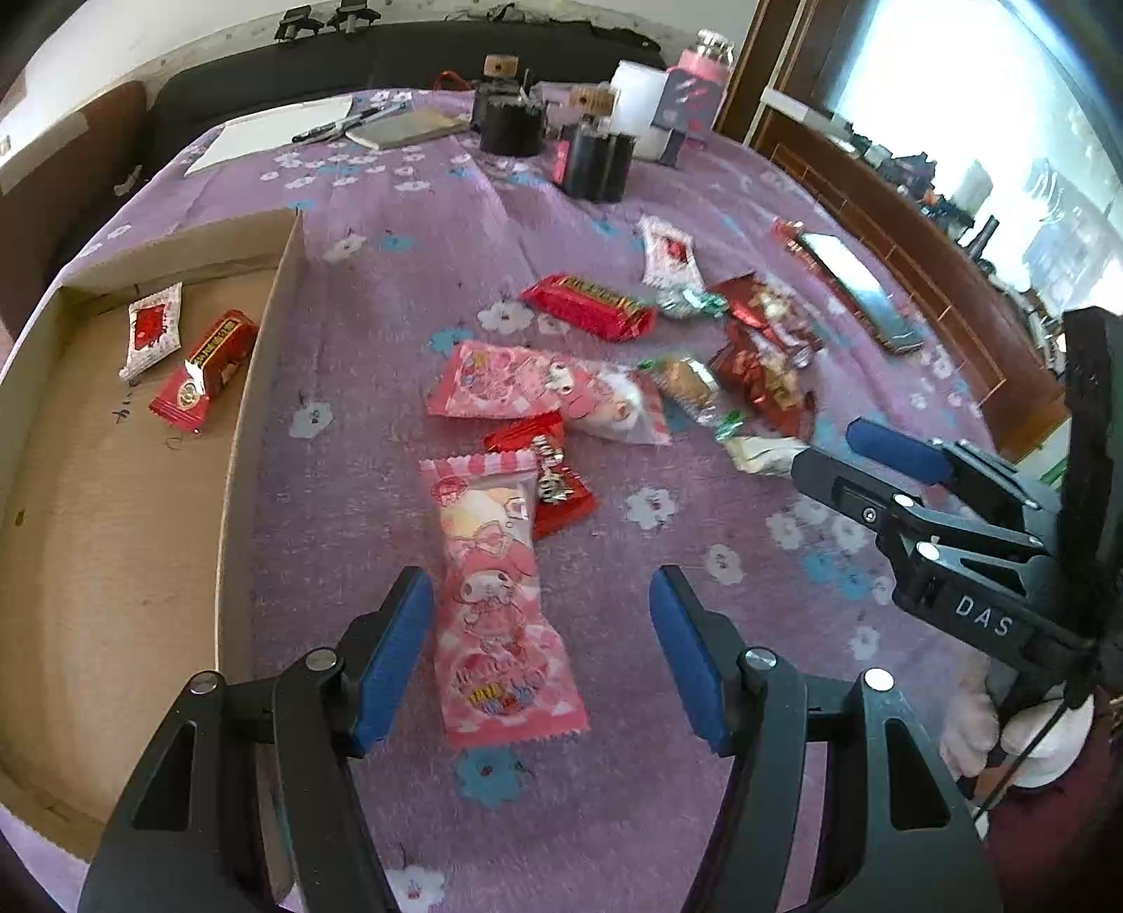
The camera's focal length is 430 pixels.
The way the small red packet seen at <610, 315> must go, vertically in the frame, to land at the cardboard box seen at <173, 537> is down.
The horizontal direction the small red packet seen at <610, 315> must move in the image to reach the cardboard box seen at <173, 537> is left.
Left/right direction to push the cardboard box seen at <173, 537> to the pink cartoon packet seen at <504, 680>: right.
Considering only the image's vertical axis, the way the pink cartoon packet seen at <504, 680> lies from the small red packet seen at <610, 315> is down.
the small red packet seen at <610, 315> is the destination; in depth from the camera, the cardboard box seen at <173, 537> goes farther
